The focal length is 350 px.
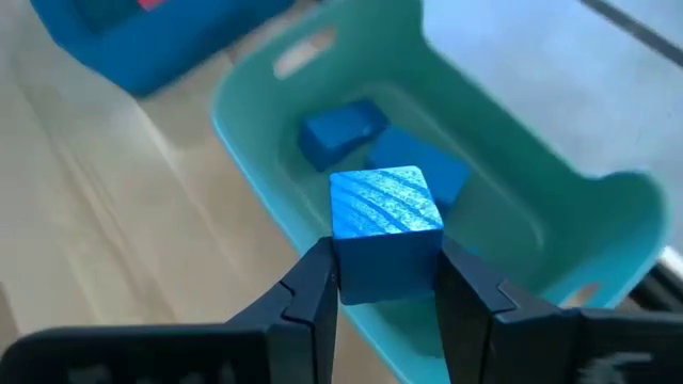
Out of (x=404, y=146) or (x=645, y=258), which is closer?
(x=645, y=258)

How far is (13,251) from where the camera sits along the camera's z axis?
0.246 metres

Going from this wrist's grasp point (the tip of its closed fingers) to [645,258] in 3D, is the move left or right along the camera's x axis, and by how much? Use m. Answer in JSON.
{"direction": "right", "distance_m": 0.111}

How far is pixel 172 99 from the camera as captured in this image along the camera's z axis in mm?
289

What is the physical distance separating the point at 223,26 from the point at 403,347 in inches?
10.69

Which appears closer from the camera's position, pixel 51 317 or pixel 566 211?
pixel 566 211

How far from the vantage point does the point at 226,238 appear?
243 mm

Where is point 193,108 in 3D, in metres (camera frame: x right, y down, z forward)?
(-0.128, -0.070, 0.285)

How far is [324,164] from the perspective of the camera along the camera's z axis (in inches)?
9.56

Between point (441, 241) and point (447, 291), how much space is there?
14 mm

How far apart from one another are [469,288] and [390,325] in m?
0.148

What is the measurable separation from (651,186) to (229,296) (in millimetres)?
238

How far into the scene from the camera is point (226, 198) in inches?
10.02

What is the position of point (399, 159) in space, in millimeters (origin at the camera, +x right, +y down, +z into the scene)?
(32, -21, 215)

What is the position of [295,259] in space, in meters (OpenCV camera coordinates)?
(-0.036, 0.045, 0.236)

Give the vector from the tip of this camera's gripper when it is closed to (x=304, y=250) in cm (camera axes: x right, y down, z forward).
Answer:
(-3.0, 0.7, 4.7)

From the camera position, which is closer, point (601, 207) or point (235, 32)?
point (601, 207)

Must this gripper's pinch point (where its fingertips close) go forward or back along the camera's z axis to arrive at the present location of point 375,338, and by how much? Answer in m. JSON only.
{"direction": "forward", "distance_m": 0.031}

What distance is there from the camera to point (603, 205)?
17.6 centimetres

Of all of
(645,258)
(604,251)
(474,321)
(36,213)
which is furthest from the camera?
(36,213)

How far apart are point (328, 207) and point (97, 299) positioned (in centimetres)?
16.8

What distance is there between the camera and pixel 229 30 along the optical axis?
0.287 m

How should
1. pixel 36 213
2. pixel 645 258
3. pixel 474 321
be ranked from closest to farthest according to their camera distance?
pixel 474 321 → pixel 645 258 → pixel 36 213

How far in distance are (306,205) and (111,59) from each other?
169 millimetres

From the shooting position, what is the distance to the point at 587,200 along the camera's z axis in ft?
0.610

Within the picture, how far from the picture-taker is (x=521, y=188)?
224 millimetres

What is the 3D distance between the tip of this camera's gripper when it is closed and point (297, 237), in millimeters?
62
